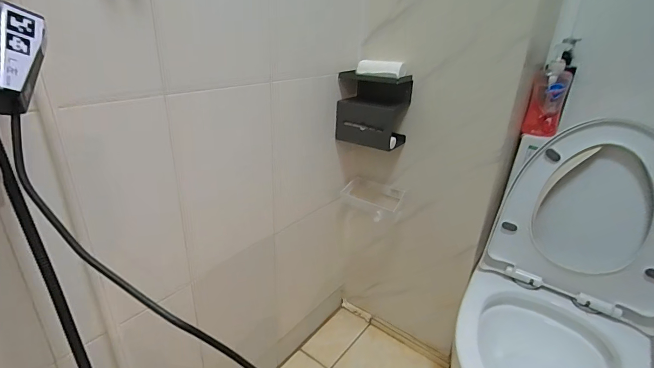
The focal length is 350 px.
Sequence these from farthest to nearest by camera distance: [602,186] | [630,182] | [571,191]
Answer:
[571,191] → [602,186] → [630,182]

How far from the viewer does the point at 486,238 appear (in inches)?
40.35

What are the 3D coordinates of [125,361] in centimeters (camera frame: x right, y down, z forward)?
(-37.1, 32.7, 64.3)

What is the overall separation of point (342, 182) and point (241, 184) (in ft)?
1.32

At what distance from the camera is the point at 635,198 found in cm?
86.6

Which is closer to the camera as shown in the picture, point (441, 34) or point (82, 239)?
point (82, 239)

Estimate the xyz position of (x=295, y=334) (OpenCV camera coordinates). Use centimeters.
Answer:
(-11.2, 52.6, 123.1)

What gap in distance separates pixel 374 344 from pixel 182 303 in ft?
2.61

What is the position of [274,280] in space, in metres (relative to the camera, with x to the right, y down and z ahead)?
(-0.155, 0.286, 1.037)

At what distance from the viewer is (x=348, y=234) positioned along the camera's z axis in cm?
136.8

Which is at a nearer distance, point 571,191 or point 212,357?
point 212,357

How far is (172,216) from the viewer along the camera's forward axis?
677 mm

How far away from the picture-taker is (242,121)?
77.2cm

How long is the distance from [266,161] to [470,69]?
0.56 m

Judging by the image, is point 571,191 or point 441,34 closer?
point 441,34

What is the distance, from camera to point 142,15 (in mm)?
537

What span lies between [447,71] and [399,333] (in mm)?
927

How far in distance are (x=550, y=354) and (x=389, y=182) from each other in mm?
608

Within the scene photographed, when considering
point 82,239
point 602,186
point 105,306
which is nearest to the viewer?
point 82,239

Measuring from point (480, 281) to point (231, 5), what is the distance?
84.6 cm

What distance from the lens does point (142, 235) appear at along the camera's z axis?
24.94 inches

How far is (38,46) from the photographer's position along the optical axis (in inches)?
9.54

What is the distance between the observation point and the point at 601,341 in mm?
838
